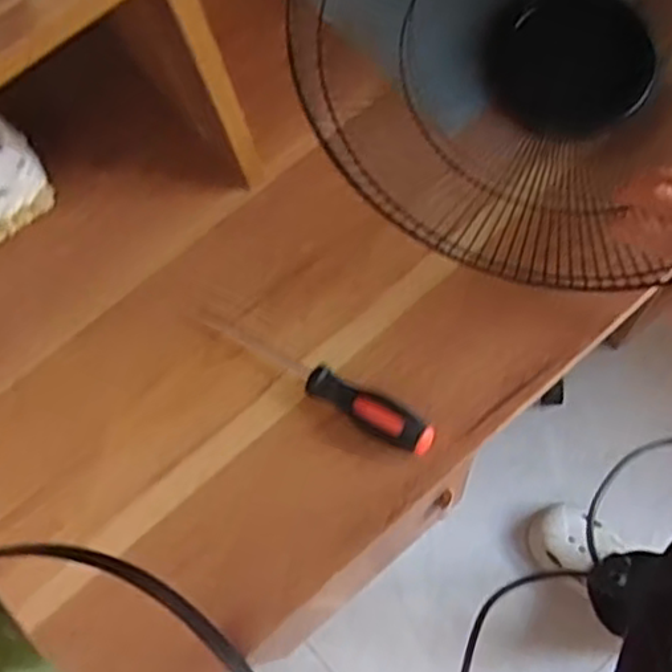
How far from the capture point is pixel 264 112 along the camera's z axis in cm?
71.6

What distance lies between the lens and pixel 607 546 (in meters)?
1.184

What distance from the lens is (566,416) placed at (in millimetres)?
1318

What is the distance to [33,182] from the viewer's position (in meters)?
0.659

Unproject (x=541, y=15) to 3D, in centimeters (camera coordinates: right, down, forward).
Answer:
(17.4, -26.6, 70.4)

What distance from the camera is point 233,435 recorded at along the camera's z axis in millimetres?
625

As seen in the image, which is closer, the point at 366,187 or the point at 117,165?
the point at 366,187

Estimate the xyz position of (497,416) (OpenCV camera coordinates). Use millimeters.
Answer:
(120, 60, 608)

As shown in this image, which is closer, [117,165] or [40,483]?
[40,483]

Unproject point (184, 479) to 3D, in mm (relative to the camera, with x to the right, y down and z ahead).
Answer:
(-107, 106, 628)

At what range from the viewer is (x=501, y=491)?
1.242 m

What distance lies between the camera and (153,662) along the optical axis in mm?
584

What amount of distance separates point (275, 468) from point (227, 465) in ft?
0.112

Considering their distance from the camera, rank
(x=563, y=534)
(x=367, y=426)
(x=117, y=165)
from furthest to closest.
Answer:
(x=563, y=534) → (x=117, y=165) → (x=367, y=426)

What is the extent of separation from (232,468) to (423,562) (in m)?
0.719

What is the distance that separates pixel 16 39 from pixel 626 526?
1.050 m

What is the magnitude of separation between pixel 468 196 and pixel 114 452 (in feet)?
1.072

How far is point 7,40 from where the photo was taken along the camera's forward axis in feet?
1.471

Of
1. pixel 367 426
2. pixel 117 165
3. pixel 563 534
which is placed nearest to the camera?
pixel 367 426

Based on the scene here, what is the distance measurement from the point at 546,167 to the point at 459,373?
176mm

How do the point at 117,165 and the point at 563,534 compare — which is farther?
the point at 563,534

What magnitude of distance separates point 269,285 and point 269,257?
0.022 metres

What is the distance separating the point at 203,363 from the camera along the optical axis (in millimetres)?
648
